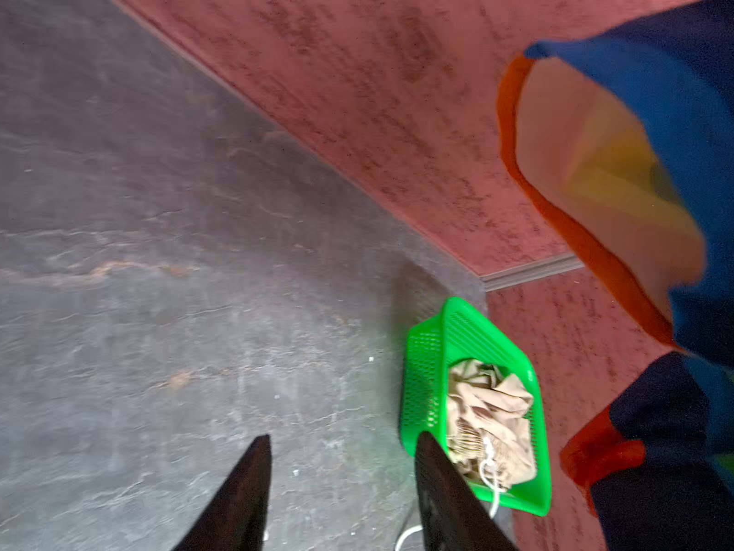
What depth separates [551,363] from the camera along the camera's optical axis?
2.535 ft

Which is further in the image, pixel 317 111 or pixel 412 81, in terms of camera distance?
pixel 317 111

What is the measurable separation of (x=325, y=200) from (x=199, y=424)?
1.097 feet

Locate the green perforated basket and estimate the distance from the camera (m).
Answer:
(425,363), 0.484 m

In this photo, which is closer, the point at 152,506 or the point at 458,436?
the point at 152,506

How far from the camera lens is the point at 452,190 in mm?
610

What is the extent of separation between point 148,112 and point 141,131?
2.6 centimetres

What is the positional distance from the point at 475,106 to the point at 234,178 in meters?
0.347

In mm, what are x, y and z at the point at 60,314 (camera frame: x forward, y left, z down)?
(227, 244, 29)

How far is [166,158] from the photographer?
1.046 ft

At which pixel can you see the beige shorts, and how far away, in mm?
(487,418), 487 mm

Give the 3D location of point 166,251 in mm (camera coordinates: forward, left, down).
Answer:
(297, 203, -22)

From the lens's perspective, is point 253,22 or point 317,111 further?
point 317,111

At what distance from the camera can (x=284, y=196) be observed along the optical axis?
0.430m

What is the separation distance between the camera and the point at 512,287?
89.2 centimetres

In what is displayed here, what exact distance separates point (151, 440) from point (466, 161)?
55.5 centimetres

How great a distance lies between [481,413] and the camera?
0.511 metres

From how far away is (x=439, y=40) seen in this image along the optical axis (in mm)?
377

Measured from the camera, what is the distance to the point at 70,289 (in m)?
0.235

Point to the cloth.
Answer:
(692,166)
